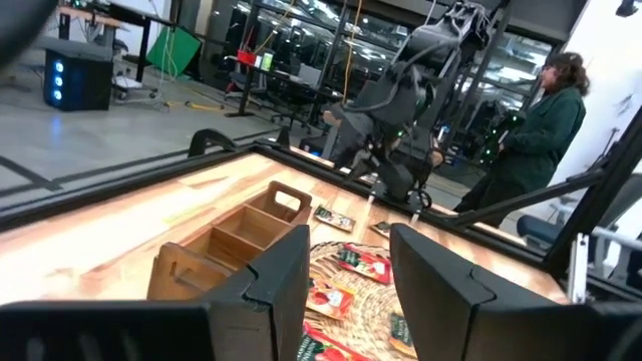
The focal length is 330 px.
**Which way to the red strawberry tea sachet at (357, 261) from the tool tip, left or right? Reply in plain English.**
The side of the gripper that the red strawberry tea sachet at (357, 261) is on is the right.

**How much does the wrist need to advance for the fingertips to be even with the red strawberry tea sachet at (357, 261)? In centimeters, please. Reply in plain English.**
For the fingertips to be even with the red strawberry tea sachet at (357, 261), the arm must advance 30.8 centimeters.

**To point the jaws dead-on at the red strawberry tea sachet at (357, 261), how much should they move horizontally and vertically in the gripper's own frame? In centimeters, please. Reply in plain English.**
The sideways and vertical offset from the gripper's axis to the red strawberry tea sachet at (357, 261) is 3.9 centimeters to the right and 21.0 centimeters down.

